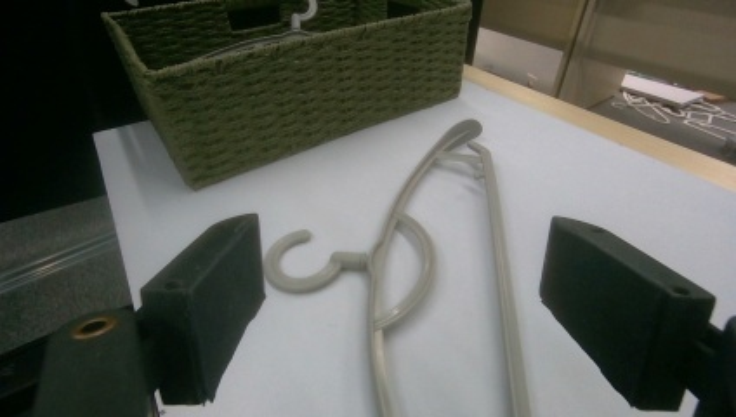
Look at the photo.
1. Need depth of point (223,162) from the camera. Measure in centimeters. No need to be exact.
38 cm.
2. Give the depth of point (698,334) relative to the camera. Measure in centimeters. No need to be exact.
6 cm.
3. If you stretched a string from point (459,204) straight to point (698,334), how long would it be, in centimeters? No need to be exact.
29 cm.
